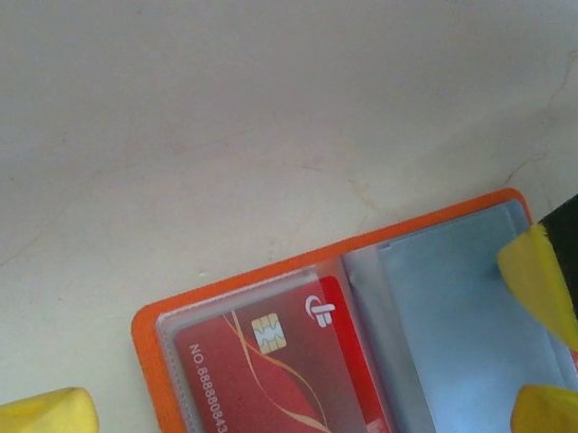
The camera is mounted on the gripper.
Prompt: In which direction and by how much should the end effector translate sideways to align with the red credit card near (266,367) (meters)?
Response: 0.011 meters left

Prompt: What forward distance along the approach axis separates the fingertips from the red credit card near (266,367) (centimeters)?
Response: about 3.0 centimeters

